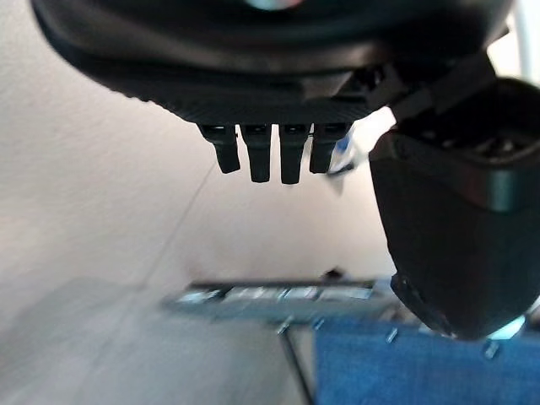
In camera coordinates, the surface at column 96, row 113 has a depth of 525 mm.
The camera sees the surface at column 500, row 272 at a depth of 59 mm.
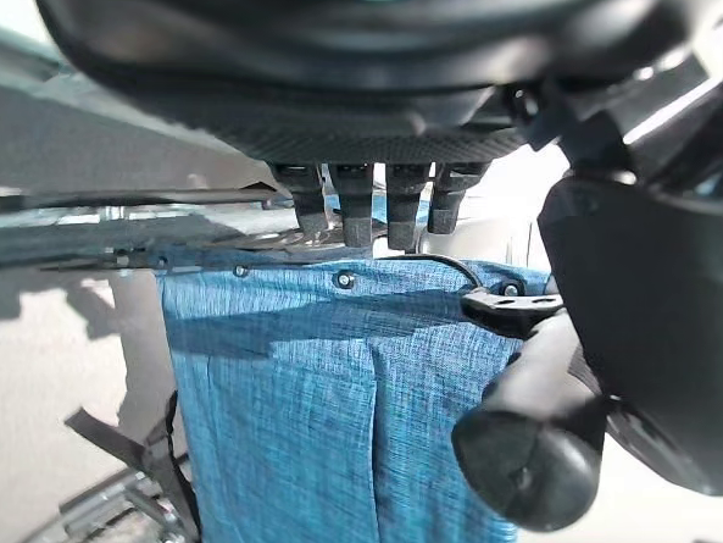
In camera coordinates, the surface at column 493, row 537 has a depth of 232 mm.
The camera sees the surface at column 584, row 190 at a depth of 57 mm.
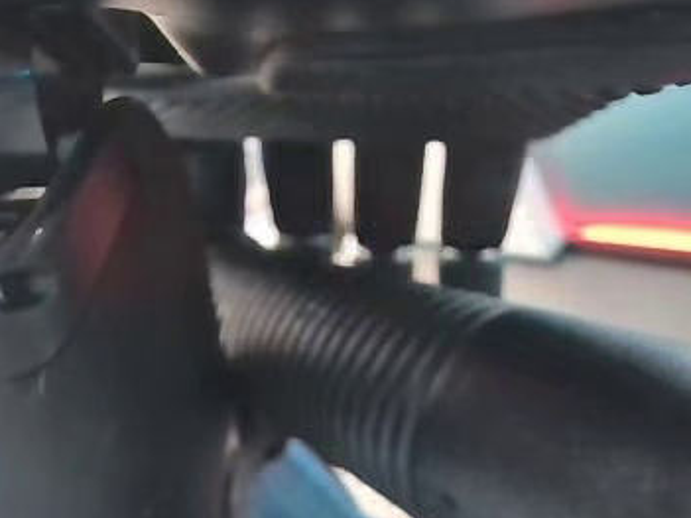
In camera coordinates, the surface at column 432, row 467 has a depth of 73 mm.
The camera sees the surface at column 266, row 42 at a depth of 64 mm.
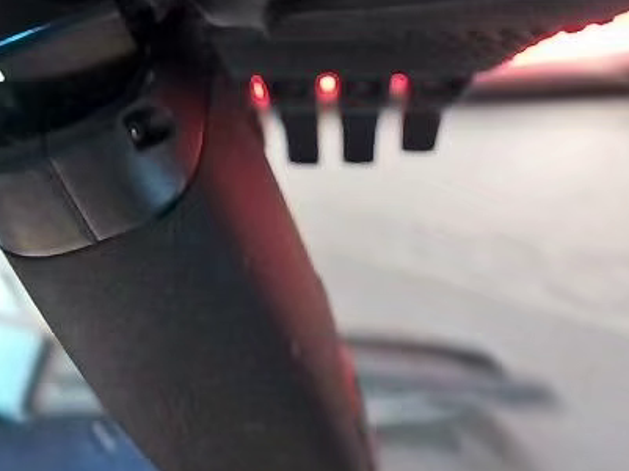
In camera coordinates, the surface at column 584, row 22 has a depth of 65 mm.
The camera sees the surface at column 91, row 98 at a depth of 61 mm.
